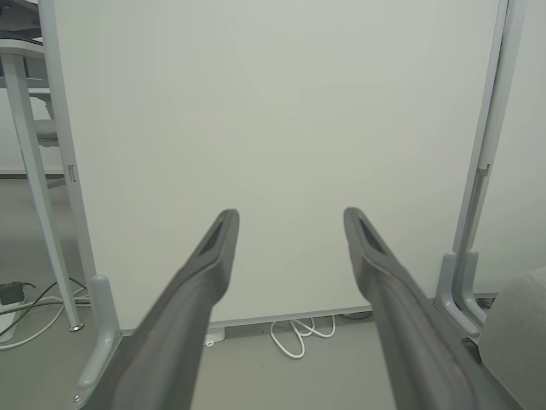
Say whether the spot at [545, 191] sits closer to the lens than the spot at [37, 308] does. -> yes
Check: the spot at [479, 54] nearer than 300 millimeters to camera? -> no
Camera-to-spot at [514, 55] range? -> 609 millimeters
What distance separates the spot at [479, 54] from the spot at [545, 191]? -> 482 millimeters
